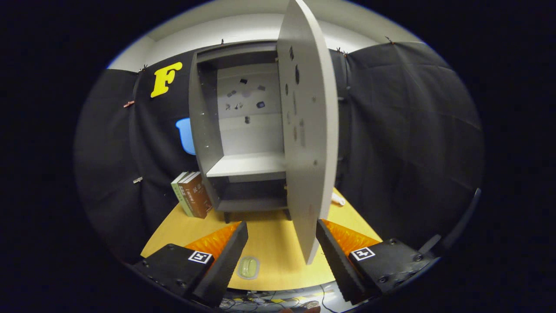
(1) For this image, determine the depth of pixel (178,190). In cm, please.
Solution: 29.5 centimeters
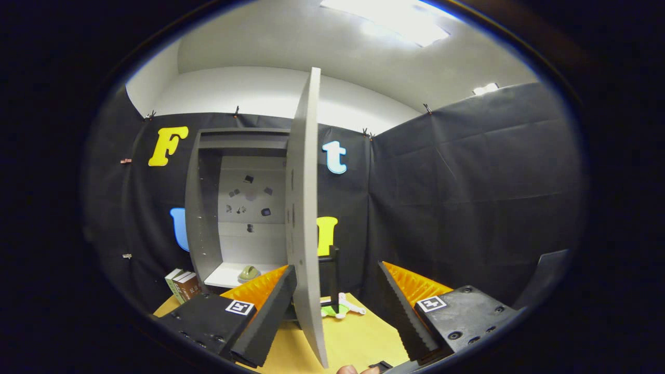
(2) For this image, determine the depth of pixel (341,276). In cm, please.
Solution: 126.7 centimeters
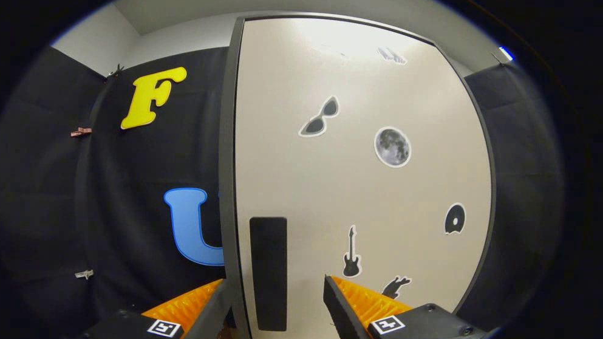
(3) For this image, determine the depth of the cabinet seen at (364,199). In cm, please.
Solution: 18.6 centimeters
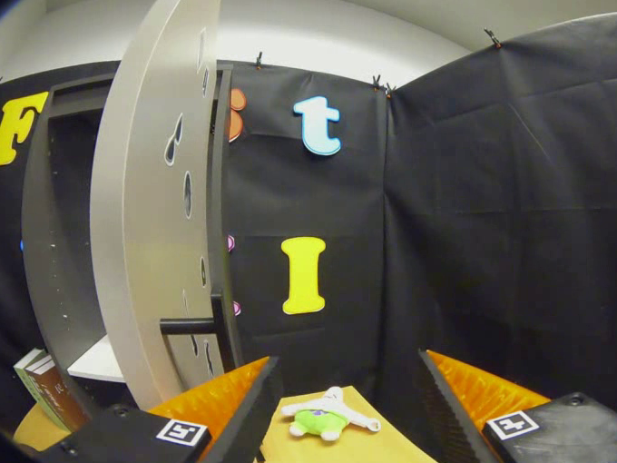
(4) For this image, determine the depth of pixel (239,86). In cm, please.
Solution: 103.1 centimeters
